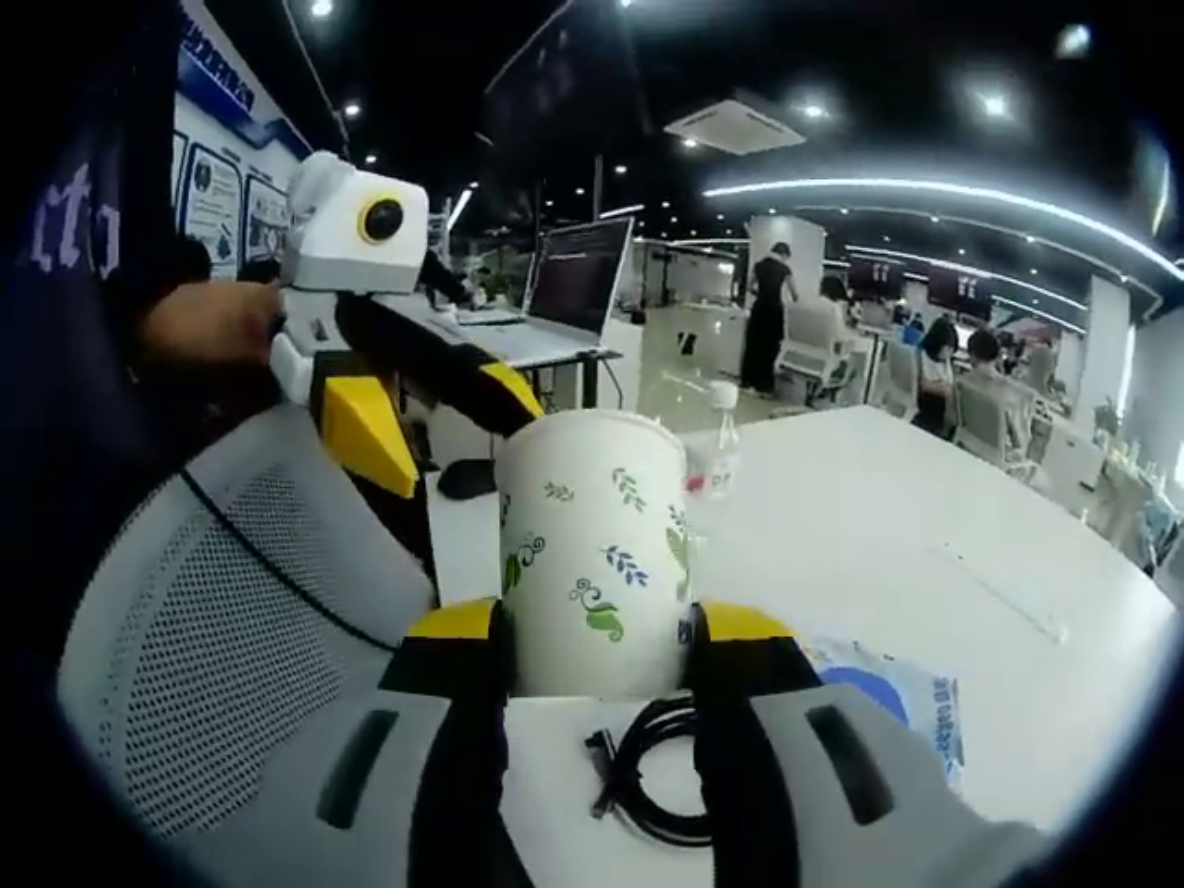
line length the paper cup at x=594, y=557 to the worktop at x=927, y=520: 627 millimetres
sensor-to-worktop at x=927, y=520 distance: 438 millimetres
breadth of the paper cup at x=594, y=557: 54 millimetres
